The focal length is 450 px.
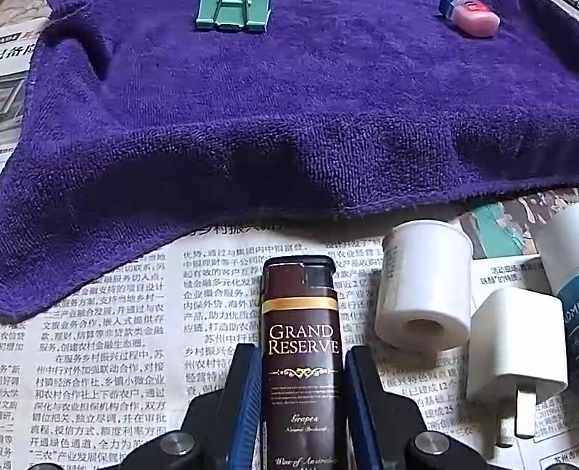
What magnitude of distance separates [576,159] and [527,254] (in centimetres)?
5.8

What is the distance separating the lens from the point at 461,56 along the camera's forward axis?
24.6 cm

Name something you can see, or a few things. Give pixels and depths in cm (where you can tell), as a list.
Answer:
- purple towel (331, 104)
- newspaper (17, 394): 11.5 cm
- brown lighter (302, 386): 11.3 cm

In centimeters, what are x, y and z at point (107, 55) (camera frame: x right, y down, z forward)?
(-9.1, -9.0, 19.8)

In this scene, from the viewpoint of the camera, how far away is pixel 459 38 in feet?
0.857

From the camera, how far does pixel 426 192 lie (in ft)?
0.508

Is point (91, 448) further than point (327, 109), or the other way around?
point (327, 109)

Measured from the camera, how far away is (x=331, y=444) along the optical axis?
0.345 feet

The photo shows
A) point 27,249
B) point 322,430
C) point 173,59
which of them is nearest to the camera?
point 322,430

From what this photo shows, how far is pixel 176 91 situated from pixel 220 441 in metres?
0.169

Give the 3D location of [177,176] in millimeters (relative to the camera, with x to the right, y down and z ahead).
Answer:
(-36, -19, 140)

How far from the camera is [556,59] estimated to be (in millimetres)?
268

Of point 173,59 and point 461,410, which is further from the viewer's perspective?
point 173,59

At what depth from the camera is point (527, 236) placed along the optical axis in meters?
0.167

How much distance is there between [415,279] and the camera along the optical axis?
12.1cm

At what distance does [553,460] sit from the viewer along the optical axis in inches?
4.41

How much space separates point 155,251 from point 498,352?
114mm

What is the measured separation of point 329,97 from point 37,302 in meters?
0.154
